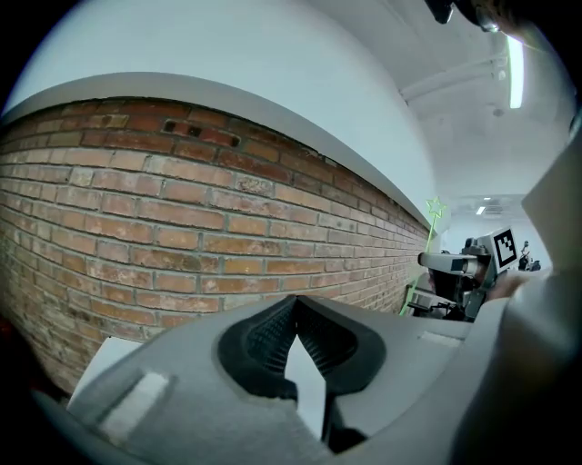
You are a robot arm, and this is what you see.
Query: Please report the distance between the lens and the surface at (298, 144). (in cm) Reply in plain English.
Result: Estimated at 44.0 cm.
Query: Depth of the surface at (190, 309) from the viewer, in cm? Reply in plain English.
Result: 29.5 cm from the camera.
Query: Between the surface at (190, 309) and the surface at (298, 144), what's the distance, in cm? Reply in plain English.
Result: ~61.8 cm
Query: What's the difference between how far the surface at (303, 155) is and how far the surface at (319, 349) is from the camera, in cm? Reply in plain English.
Result: Close to 38.4 cm.
Query: Looking at this photo, what's the depth of the surface at (306, 267), in cm? Reply in plain English.
Result: Approximately 47.7 cm.
Query: what is distance of the surface at (303, 238) to the camera
(in cm) Reply in plain English.
Result: Close to 46.6 cm.
Query: Camera distance of the surface at (285, 288), in cm? Reply in plain English.
Result: 43.7 cm or so.
Query: Judging from the image, how far is the surface at (285, 288) from the surface at (319, 349), in cm? Reply in plain English.
Result: My estimate is 39.0 cm.
